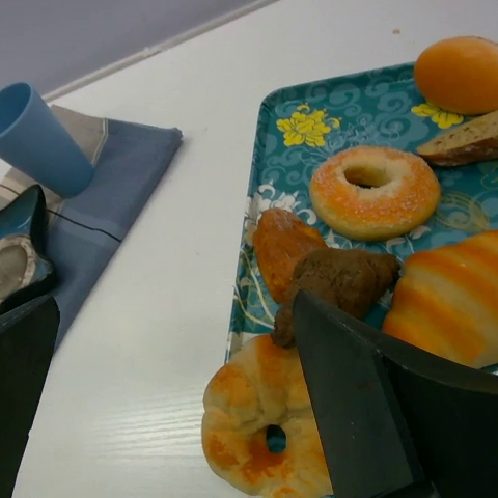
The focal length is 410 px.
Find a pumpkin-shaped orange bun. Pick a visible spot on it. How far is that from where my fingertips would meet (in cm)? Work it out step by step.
Where the fingertips would meet: pixel (174, 305), depth ≈ 14.9 cm
Pumpkin-shaped orange bun: pixel (467, 75), depth ≈ 32.1 cm
Forward = object depth - fingertip depth = 32.1 - 14.9 = 17.2 cm
Right of the fingertips ≈ 22.6 cm
Down from the fingertips ≈ -15.9 cm
Total distance = √(forward² + right² + down²) = √(17.2² + 22.6² + (-15.9)²) = 32.5 cm
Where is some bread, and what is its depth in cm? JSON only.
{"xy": [490, 137], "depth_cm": 29.5}
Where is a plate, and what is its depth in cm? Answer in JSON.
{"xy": [309, 121], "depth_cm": 41.6}
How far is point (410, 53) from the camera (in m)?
0.406
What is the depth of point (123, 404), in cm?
36.6
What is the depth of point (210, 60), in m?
0.534
